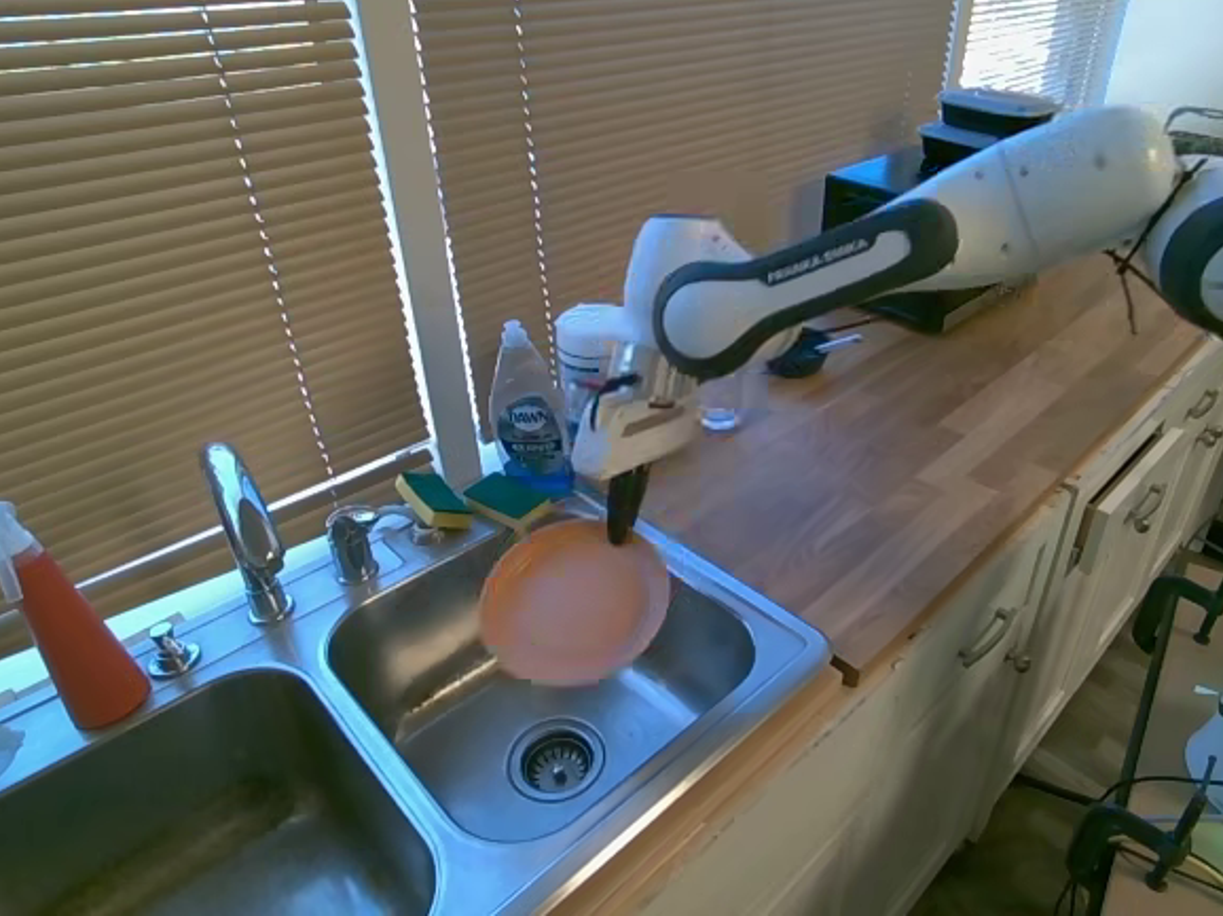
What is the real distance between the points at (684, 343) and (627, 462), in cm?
18.0
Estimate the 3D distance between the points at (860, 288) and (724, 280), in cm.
11.1
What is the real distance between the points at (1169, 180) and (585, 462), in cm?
54.2
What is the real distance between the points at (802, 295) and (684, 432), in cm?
30.5
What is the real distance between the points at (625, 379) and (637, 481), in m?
0.130
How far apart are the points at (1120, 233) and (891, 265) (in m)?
0.188
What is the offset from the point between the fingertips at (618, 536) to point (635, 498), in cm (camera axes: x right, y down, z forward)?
1.9, -4.3, -1.7
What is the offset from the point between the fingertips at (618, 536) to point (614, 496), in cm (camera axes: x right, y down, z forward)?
-0.3, -4.7, -2.5
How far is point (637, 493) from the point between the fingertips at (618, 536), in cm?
5.5
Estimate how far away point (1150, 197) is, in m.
0.649
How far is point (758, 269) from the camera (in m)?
0.704
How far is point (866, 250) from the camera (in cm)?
67.6
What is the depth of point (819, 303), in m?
0.691
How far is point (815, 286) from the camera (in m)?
0.690
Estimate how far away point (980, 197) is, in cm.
67.3
